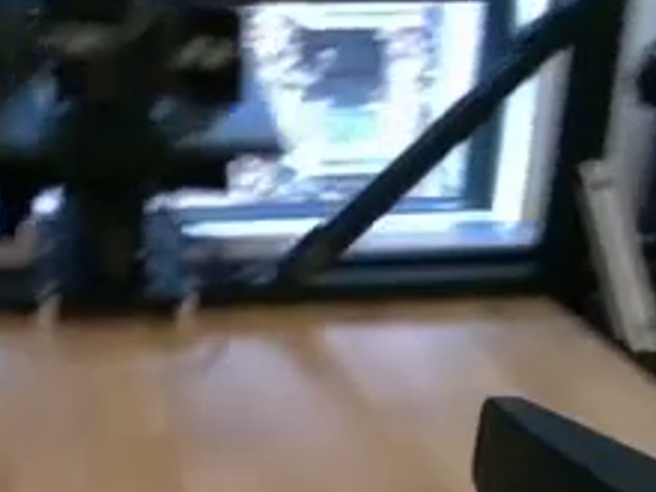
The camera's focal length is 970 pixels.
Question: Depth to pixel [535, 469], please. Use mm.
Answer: Roughly 95 millimeters

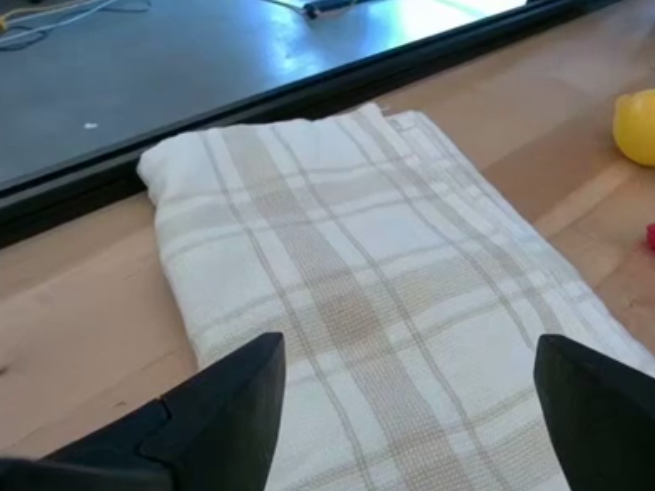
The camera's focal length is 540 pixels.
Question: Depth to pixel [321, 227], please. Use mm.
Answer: Roughly 254 millimeters

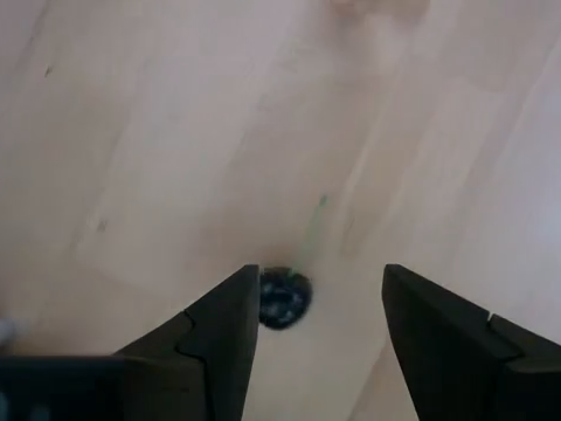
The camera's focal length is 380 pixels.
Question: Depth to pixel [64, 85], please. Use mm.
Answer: Roughly 173 millimeters

